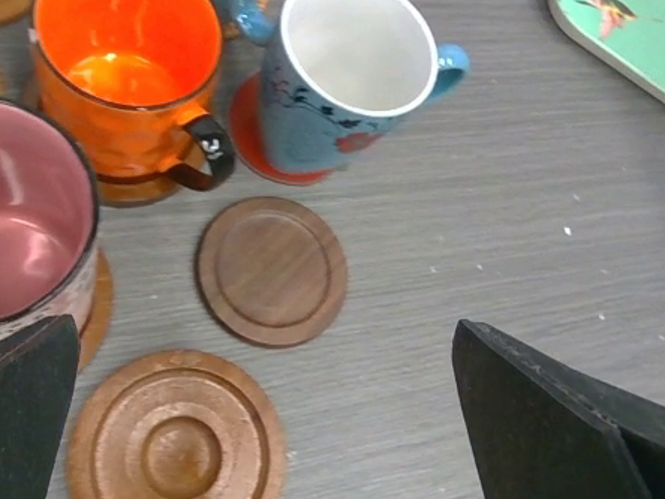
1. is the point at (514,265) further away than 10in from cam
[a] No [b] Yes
[b] Yes
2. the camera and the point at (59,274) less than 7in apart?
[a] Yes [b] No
[b] No
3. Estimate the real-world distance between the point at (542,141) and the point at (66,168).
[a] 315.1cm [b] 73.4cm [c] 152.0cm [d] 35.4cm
[d] 35.4cm
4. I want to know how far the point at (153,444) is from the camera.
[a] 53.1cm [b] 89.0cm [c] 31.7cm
[c] 31.7cm
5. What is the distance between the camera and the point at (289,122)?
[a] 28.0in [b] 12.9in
[b] 12.9in
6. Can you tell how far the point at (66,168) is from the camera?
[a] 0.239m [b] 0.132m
[a] 0.239m
